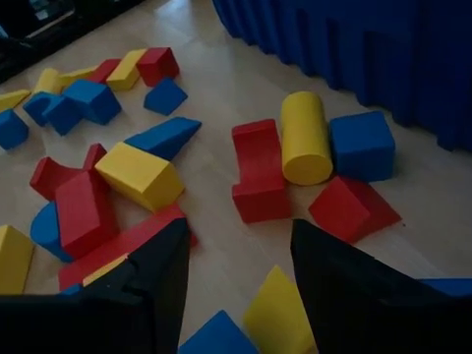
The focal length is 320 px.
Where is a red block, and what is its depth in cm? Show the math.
Pixel: (351, 210)
Edges: (326, 188), (371, 232)
Size in the image = √((371 − 326)² + (232 − 188)²) = 63 px
Physical size ≈ 3.3 cm
Distance from the camera = focal length × physical size ÷ size in the image = 320 × 3.3 ÷ 63 = 16.8 cm
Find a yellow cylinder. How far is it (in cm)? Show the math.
Pixel: (307, 162)
Edges: (282, 141), (327, 135)
Size in the image = √((327 − 282)² + (141 − 135)²) = 45 px
Physical size ≈ 2.7 cm
Distance from the camera = focal length × physical size ÷ size in the image = 320 × 2.7 ÷ 45 = 19.2 cm
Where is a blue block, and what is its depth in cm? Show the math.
Pixel: (362, 139)
Edges: (358, 114), (369, 181)
Size in the image = √((369 − 358)² + (181 − 114)²) = 68 px
Physical size ≈ 4.0 cm
Distance from the camera = focal length × physical size ÷ size in the image = 320 × 4.0 ÷ 68 = 18.8 cm
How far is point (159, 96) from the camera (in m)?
0.309
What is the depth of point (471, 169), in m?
0.178
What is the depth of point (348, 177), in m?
0.183
